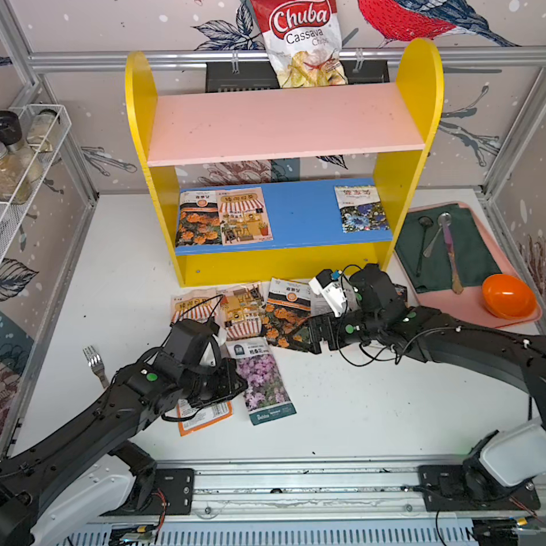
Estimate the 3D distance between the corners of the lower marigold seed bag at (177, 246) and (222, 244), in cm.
10.1
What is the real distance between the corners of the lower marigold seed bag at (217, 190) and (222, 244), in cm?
16.1
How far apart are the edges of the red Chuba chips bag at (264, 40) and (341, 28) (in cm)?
16.6
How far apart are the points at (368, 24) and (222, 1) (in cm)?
32.6
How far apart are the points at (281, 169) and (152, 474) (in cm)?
83.3
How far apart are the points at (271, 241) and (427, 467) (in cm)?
52.3
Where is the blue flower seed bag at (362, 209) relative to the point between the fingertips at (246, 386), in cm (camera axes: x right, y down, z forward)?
26.5, -35.2, 17.9
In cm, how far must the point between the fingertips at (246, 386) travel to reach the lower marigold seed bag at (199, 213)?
40.2
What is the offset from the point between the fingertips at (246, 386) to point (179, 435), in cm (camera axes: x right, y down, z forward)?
-13.0, 9.4, -0.4
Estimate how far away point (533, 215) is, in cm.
110.0
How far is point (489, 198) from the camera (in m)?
1.271
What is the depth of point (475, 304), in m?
0.989
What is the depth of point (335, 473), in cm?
77.6
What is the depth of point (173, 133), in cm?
77.7
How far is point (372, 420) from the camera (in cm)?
83.2
